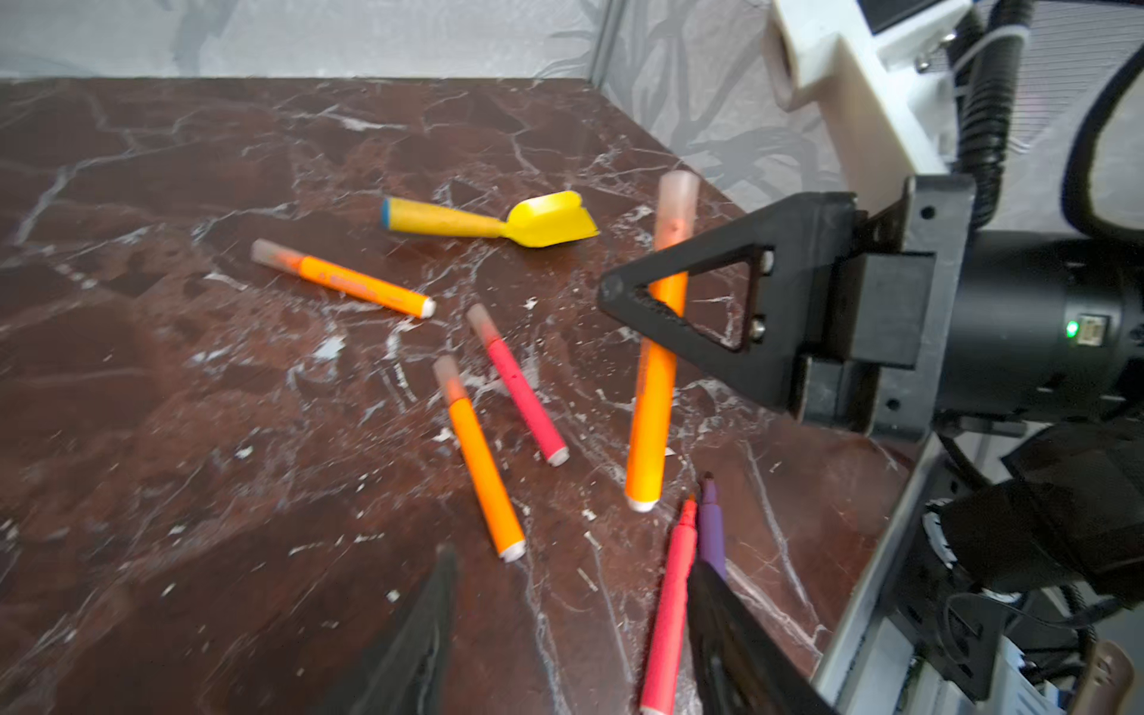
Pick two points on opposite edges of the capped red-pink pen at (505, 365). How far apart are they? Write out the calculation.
Real size ≈ 13.5 cm
Endpoints: (471, 307), (562, 462)
Size in the image = √((562 − 471)² + (462 − 307)²) = 180 px
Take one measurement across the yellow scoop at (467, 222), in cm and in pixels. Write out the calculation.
Real size ≈ 20.2 cm
Endpoints: (385, 226), (591, 217)
Size in the image = √((591 − 385)² + (226 − 217)²) = 206 px
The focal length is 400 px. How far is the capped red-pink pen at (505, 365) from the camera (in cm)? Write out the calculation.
Distance = focal length × real size / size in the image = 400 × 13.5 / 180 = 30.0 cm
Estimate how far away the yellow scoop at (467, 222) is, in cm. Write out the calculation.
Distance = focal length × real size / size in the image = 400 × 20.2 / 206 = 39.2 cm
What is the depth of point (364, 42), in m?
0.518
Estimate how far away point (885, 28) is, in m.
0.125
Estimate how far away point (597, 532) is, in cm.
25.5
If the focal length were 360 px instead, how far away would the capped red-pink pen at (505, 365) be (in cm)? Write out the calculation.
Distance = focal length × real size / size in the image = 360 × 13.5 / 180 = 27.0 cm
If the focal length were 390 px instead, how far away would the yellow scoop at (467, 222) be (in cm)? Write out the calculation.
Distance = focal length × real size / size in the image = 390 × 20.2 / 206 = 38.2 cm
